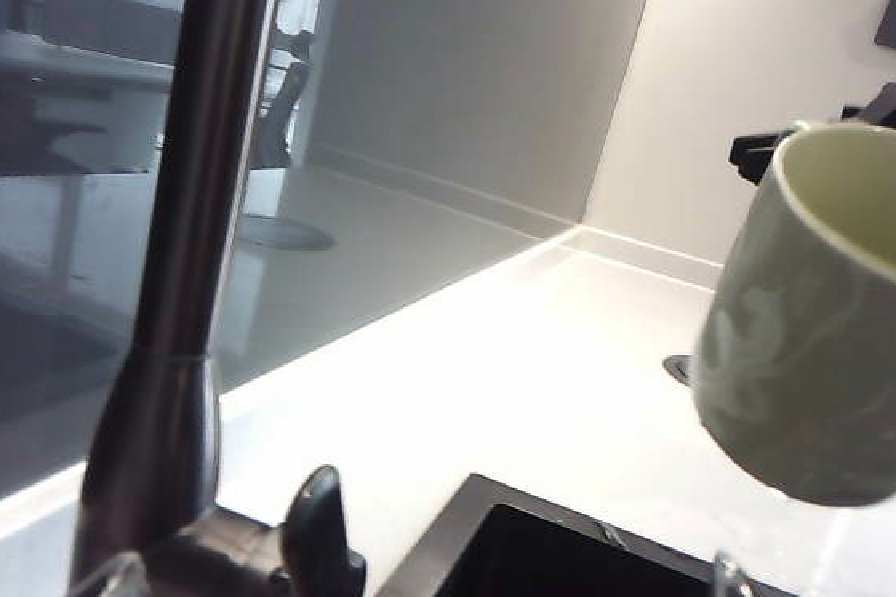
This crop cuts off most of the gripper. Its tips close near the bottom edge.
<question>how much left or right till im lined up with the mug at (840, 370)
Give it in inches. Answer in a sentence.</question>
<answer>In the left-right direction, the mug at (840, 370) is displaced from the claw by 4.4 in to the right.</answer>
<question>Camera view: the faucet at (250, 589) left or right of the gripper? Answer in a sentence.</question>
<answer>To grasp the faucet at (250, 589), the jaws have to slide left.</answer>
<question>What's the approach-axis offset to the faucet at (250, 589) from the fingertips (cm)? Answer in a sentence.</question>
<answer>For the fingertips to be even with the faucet at (250, 589), the arm must advance 8.3 cm.</answer>
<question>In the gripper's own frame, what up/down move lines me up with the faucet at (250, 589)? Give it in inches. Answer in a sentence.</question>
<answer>The TCP, moving up or down in the gripper frame to center on the faucet at (250, 589), needs to go 4.1 in down.</answer>
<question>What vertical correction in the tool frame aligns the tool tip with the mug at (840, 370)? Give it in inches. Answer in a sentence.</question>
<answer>For the arm to point straight at the mug at (840, 370), its up/down shift in the gripper's own frame is 1.8 in down.</answer>
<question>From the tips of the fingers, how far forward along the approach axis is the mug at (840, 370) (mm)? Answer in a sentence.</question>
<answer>To be level with the mug at (840, 370), the gripper must still advance 114 mm.</answer>
